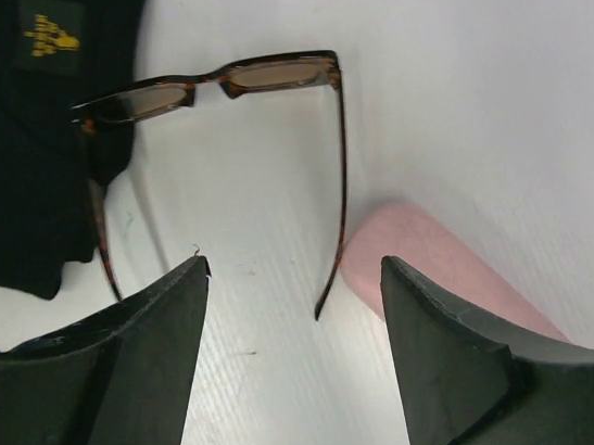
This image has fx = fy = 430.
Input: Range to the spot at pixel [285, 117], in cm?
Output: 25.5
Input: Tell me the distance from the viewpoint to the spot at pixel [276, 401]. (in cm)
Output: 26.4
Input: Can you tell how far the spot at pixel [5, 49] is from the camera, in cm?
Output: 24.6
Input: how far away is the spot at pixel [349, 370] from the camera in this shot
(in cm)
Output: 26.1
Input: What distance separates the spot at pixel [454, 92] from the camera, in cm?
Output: 24.9
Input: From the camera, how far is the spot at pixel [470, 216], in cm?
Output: 25.2
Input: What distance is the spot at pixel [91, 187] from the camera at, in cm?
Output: 23.3
